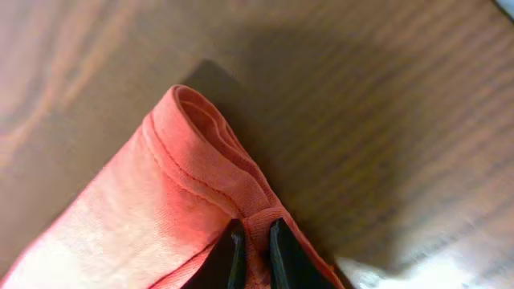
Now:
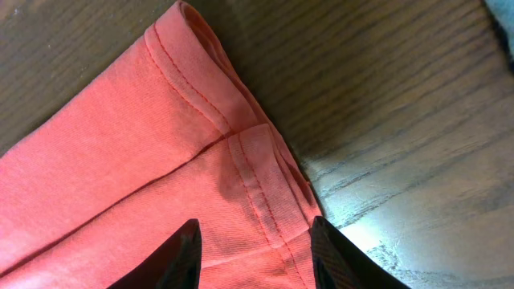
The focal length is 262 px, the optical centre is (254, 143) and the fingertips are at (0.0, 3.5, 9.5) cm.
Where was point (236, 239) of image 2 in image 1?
out of view
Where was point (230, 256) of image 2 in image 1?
out of view
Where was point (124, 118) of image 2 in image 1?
[126, 210]
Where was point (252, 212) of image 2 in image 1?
out of view
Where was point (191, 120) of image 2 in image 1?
[193, 206]
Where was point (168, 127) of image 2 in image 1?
[170, 217]
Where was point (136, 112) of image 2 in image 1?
[137, 203]
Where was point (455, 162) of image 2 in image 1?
out of view
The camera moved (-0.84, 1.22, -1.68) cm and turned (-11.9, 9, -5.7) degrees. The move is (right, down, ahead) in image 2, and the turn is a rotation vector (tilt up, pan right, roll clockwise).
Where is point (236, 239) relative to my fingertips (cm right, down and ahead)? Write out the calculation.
Same point in image 1: out of view, so can't triangulate
Depth ≈ 12.9 cm
Right of the camera = (x − centre x) × depth / focal length = (236 − 254) × 12.9 / 262 = -0.9 cm
Down from the camera = (y − centre y) × depth / focal length = (239 − 143) × 12.9 / 262 = 4.7 cm
From the fingertips = (right, down, depth) − fingertips = (-0.9, 4.7, 12.9) − (0.0, 3.5, 9.5) = (-0.9, 1.2, 3.4) cm
Between the fingers? no
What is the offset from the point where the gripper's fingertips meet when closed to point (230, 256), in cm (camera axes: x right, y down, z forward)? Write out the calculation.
Same point in image 1: out of view, so can't triangulate
Depth ≈ 13.3 cm
Right of the camera = (x − centre x) × depth / focal length = (230 − 254) × 13.3 / 262 = -1.2 cm
Down from the camera = (y − centre y) × depth / focal length = (256 − 143) × 13.3 / 262 = 5.7 cm
From the fingertips = (right, down, depth) − fingertips = (-1.2, 5.7, 13.3) − (0.0, 3.5, 9.5) = (-1.2, 2.2, 3.8) cm
Between the fingers? no
